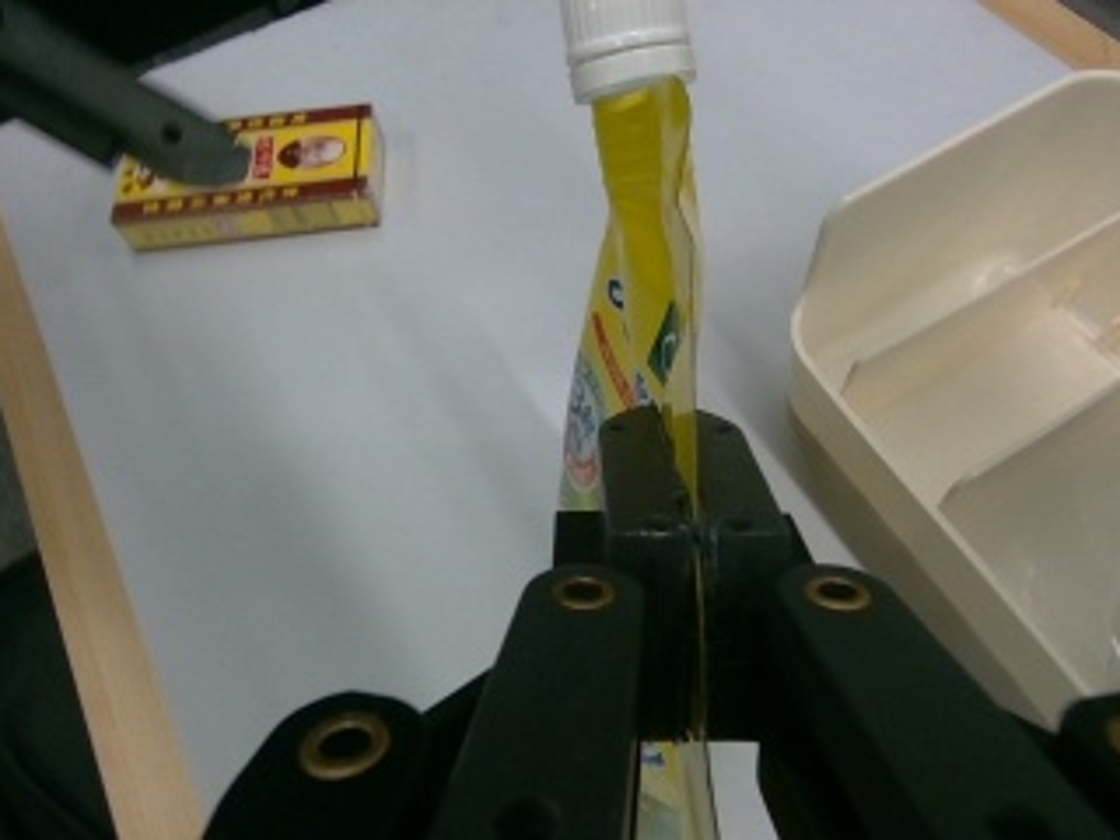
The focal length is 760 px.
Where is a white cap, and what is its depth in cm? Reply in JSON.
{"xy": [645, 36], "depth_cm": 9.4}
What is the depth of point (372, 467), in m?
0.306
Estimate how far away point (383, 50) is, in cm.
42.5
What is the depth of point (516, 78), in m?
0.407
